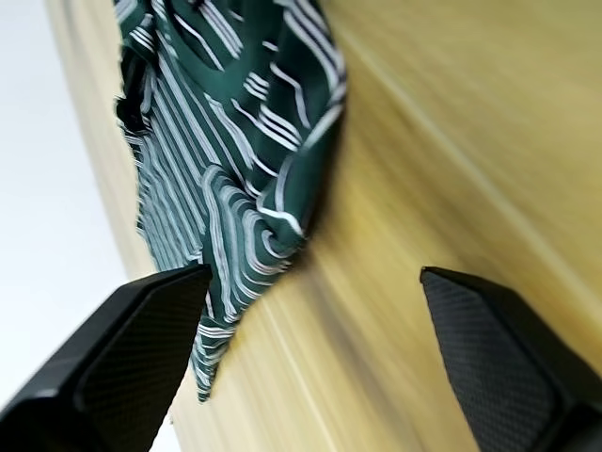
Q1. So which is further, point (x=225, y=324) or point (x=374, y=377)?
A1. Point (x=225, y=324)

Q2. Compare point (x=194, y=214) with point (x=377, y=199): which one is closer to the camera?
A2. Point (x=377, y=199)

Q3. What's the z-distance of point (x=285, y=184) from the camera? Report lengths in centimetres.
A3. About 12.9 centimetres

Q4. Find the distance between point (x=225, y=324) and point (x=194, y=214). Report lengths in centimetres.
A4. About 9.5 centimetres

Q5. what is distance of point (x=474, y=423) to the camera
Report lengths in centimetres.
A5. About 6.8 centimetres

Q6. Work out how far point (x=222, y=176) is from the camera's viewpoint. Report lengths in centimetres.
A6. About 18.7 centimetres

